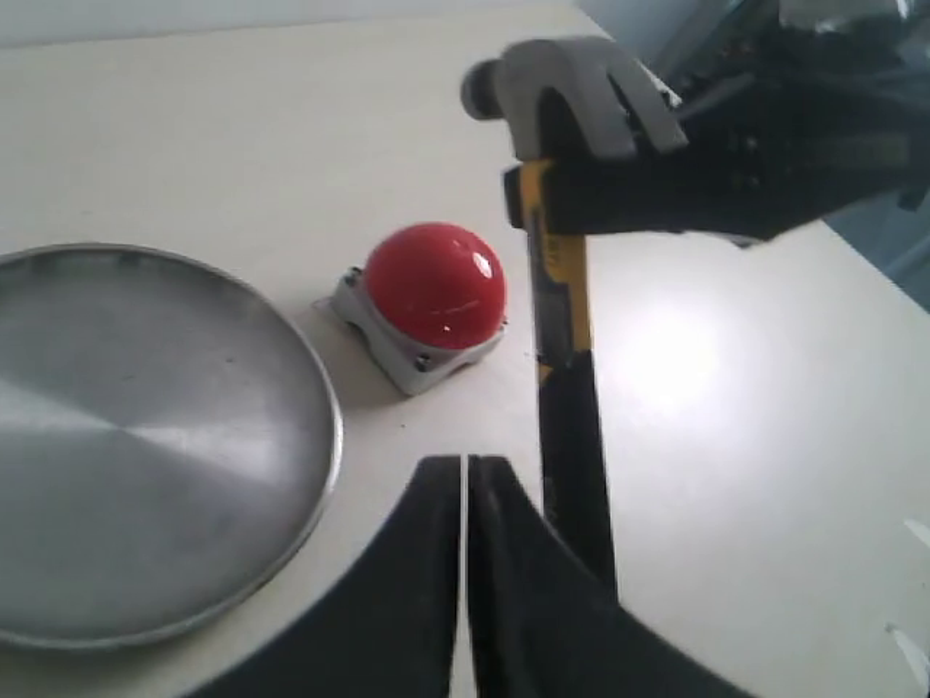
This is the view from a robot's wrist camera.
the plate @ (132,438) side relative to gripper (left/right)	left
approach-axis distance from the gripper tips to the plate @ (132,438) (mm)	193
fingertips → the red button @ (432,284) (mm)	290
